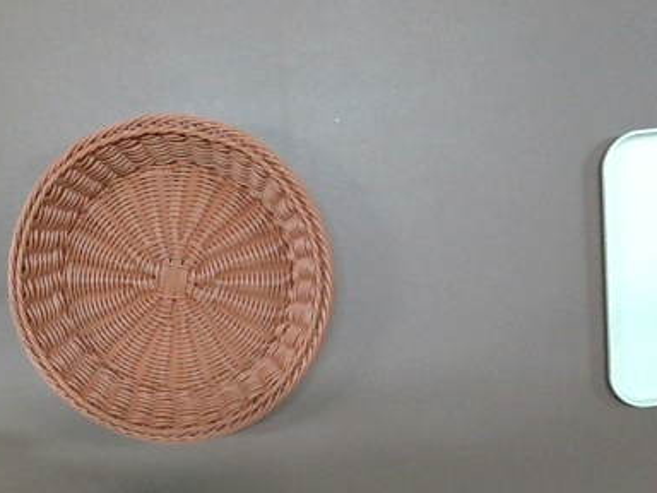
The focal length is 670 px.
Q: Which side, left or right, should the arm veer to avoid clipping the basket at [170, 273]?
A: right
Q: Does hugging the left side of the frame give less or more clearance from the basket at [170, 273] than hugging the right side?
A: less
